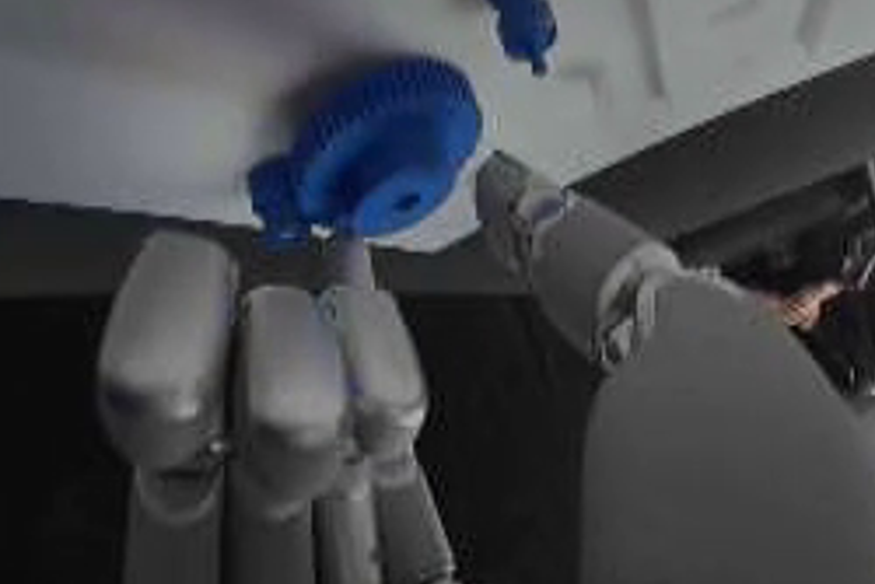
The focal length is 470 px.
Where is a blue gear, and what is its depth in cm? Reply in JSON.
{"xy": [386, 148], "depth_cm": 12.7}
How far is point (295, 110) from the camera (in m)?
0.129
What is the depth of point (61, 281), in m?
0.174
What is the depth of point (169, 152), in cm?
12.1
